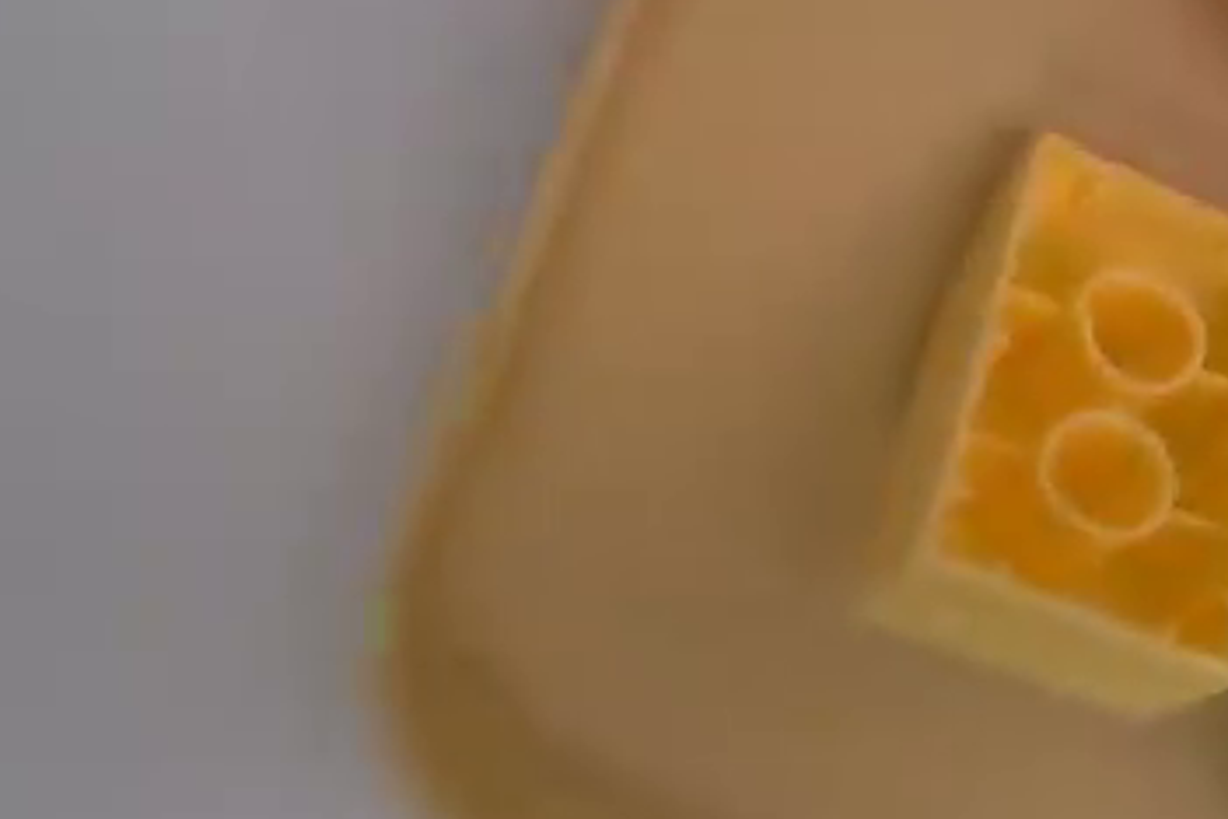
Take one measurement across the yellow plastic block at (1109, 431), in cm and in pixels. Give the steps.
Physical size ≈ 5.3 cm
Edge pixels: (1037, 680), (1178, 196)
Size in the image = √((1178 − 1037)² + (680 − 196)²) = 504 px
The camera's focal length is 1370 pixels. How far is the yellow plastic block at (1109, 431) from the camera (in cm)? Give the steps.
Distance = focal length × physical size / size in the image = 1370 × 5.3 / 504 = 14.4 cm
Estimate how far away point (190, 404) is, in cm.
15.9
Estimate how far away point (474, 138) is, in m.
0.152
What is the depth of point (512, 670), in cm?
16.4
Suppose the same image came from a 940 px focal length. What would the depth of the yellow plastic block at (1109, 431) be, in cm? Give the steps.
Distance = focal length × physical size / size in the image = 940 × 5.3 / 504 = 9.9 cm
